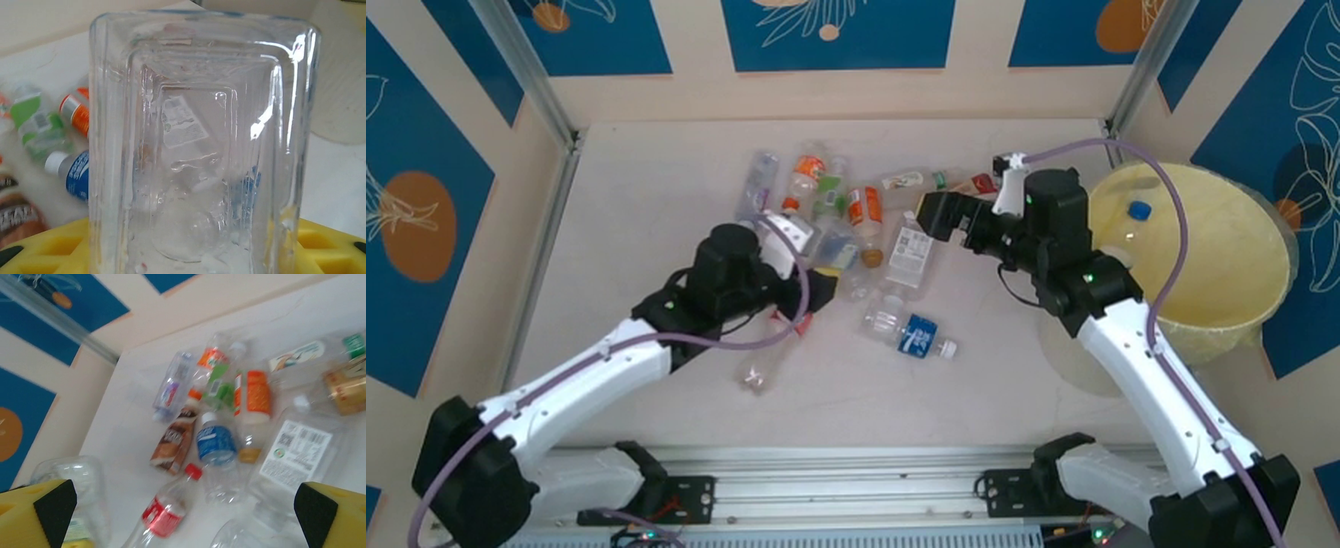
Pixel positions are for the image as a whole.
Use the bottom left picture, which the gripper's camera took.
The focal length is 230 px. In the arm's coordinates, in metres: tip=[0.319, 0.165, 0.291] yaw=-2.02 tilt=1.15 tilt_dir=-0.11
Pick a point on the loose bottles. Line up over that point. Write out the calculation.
Loose bottles: at (214, 442)
Spot straight below the gripper: (316, 534)
Error right in the image ≈ -0.100 m
Error up in the image ≈ 0.132 m
Image right, in the arm's axes = (cos(yaw), sin(yaw)) = (cos(-2.02), sin(-2.02)) = (-0.434, -0.901)
Image up, in the arm's axes = (-sin(yaw), cos(yaw)) = (0.901, -0.434)
Move = error right · image right + error up · image up = -0.100 · (-0.434, -0.901) + 0.132 · (0.901, -0.434) = (0.162, 0.033) m
Goal = tip + move = (0.319, 0.165) + (0.162, 0.033) = (0.481, 0.198) m
Length of the move = √(0.162² + 0.033²) = 0.165 m
Lined up before the move (within 0.02 m)? 0.165 ≥ 0.02, so no
